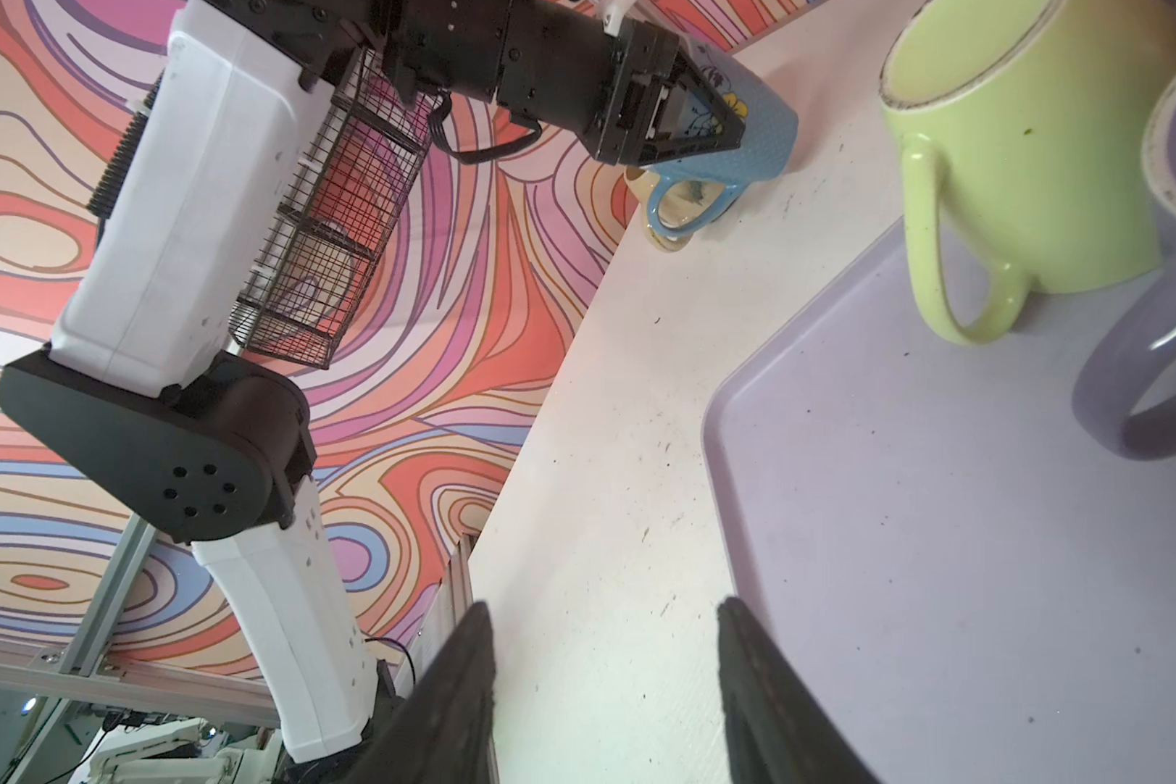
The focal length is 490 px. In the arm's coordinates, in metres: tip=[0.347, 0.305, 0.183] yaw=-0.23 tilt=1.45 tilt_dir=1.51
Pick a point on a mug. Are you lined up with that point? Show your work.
Mug: pixel (1032, 64)
Going straight down, the gripper lands at: (1008, 765)
Offset right in the image: about 0.133 m
Offset up in the image: about 0.114 m
Image right, in the arm's axes = (cos(yaw), sin(yaw)) = (cos(-0.23), sin(-0.23)) = (0.974, -0.228)
Image up, in the arm's axes = (-sin(yaw), cos(yaw)) = (0.228, 0.974)
Move = offset right * image right + offset up * image up = 0.133 * (0.974, -0.228) + 0.114 * (0.228, 0.974) = (0.156, 0.081) m
Goal = tip + move = (0.347, 0.305) + (0.156, 0.081) = (0.503, 0.386) m
Length of the move = sqrt(0.156^2 + 0.081^2) = 0.176 m
Lined up (within 0.02 m)? 0.176 >= 0.02, so no
